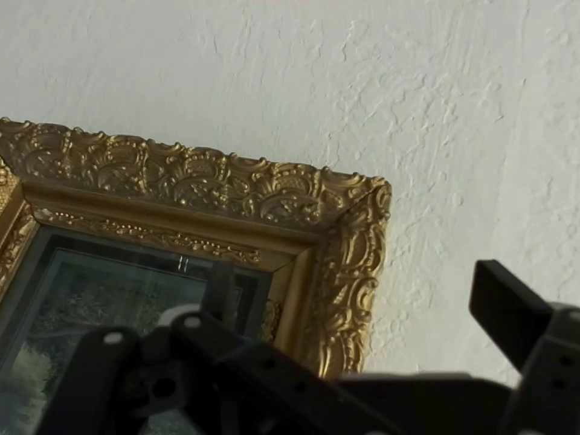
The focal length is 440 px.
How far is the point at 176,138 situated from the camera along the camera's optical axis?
0.343m

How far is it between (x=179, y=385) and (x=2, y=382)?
22.4cm

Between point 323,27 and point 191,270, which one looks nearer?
point 191,270

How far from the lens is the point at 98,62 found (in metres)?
0.382

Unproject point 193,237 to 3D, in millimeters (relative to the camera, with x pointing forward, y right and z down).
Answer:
(289, -64, 13)

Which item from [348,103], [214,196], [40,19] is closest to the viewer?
[214,196]

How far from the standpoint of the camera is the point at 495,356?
0.869 ft

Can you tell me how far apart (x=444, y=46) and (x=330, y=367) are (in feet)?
0.852

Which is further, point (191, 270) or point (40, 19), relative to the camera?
point (40, 19)

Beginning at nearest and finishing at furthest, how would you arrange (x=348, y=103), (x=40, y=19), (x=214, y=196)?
(x=214, y=196) → (x=348, y=103) → (x=40, y=19)

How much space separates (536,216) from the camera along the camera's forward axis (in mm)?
293

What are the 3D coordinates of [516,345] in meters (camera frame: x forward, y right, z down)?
(0.135, 0.067, 0.038)

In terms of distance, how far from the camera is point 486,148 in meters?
0.313

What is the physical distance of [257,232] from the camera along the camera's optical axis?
0.917 feet

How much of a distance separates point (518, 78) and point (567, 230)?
0.117m

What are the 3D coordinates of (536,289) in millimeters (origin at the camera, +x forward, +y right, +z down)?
(277, 151, 44)

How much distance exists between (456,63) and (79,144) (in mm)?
279

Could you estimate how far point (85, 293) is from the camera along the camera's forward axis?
0.290 meters

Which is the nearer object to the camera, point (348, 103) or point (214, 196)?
point (214, 196)

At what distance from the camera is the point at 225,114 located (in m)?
0.347

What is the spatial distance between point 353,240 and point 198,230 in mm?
104

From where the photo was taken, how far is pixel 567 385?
0.283ft

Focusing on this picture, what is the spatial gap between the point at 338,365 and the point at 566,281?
0.523 feet
